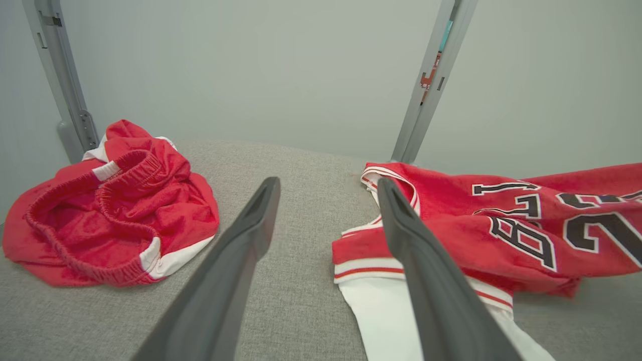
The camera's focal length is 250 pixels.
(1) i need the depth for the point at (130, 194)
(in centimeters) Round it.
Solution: 23 centimeters.
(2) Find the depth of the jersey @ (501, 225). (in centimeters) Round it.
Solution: 22 centimeters.
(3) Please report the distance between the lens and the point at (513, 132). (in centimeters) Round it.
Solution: 70 centimeters.
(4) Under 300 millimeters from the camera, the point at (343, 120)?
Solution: Nope.
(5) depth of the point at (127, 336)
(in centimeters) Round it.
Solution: 16 centimeters.
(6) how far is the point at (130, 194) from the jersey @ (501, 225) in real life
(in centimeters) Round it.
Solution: 35 centimeters.
